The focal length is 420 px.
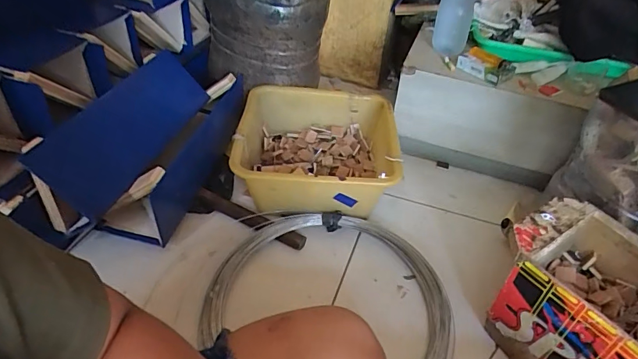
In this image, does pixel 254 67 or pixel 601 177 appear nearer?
pixel 601 177

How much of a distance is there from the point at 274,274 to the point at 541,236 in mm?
399

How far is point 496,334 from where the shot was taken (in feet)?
1.844

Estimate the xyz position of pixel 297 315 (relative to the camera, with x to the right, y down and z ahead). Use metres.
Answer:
(-0.022, 0.144, 0.449)

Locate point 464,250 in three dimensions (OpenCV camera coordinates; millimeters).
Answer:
(257, 125, 723)

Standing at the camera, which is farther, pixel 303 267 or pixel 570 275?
pixel 303 267

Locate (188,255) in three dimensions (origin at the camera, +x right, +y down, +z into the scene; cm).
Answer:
(-20.0, 11.8, 67.5)

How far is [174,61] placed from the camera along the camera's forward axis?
2.633 ft

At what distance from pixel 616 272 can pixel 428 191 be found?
0.344 meters

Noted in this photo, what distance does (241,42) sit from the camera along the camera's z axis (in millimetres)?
795

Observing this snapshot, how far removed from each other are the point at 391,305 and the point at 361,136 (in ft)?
1.131

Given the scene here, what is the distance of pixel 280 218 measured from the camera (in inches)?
28.04

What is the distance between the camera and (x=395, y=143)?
0.855 meters

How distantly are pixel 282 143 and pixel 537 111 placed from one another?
0.476 metres

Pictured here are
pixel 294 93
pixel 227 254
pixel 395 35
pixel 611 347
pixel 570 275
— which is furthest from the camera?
pixel 395 35

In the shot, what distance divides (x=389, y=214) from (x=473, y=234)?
15.4 cm

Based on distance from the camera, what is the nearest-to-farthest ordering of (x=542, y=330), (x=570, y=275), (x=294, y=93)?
1. (x=542, y=330)
2. (x=570, y=275)
3. (x=294, y=93)

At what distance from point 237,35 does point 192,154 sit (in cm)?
23.0

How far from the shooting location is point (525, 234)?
0.503 meters

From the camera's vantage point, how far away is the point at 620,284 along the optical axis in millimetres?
536

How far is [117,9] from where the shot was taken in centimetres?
74.7

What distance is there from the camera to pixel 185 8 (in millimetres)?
843

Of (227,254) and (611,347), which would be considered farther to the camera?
(227,254)
